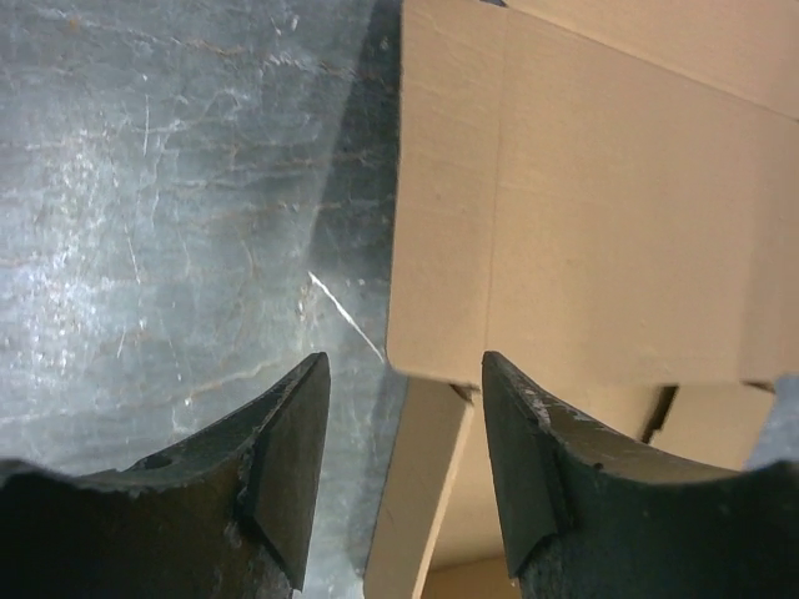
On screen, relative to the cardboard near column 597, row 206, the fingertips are lower.
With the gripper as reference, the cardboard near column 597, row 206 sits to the right.
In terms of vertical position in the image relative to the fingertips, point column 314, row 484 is further down.
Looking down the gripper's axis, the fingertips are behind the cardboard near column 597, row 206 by 0.117 m.
